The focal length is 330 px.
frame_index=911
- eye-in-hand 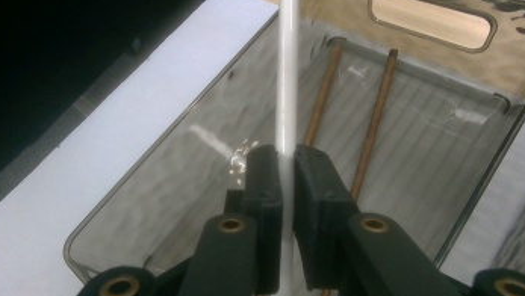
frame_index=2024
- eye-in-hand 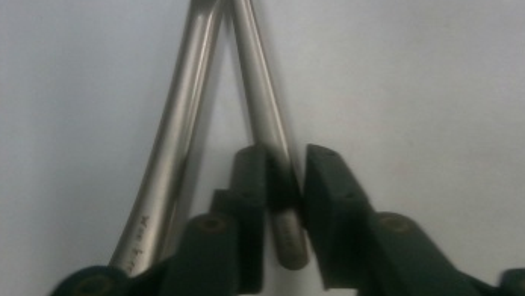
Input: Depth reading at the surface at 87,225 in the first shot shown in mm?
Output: 179 millimetres
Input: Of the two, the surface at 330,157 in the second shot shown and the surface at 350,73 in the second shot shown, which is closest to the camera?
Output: The surface at 330,157 in the second shot shown
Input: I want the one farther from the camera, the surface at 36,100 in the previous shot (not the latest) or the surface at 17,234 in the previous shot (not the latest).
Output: The surface at 36,100 in the previous shot (not the latest)
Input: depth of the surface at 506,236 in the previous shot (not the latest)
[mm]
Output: 199 millimetres
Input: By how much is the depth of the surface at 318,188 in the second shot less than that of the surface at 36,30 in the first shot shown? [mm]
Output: 884 millimetres
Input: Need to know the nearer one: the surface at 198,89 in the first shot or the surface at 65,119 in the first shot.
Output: The surface at 198,89 in the first shot
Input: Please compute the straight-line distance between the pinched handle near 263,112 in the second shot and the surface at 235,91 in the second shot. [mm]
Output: 14 millimetres
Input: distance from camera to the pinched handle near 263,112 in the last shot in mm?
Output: 106 millimetres
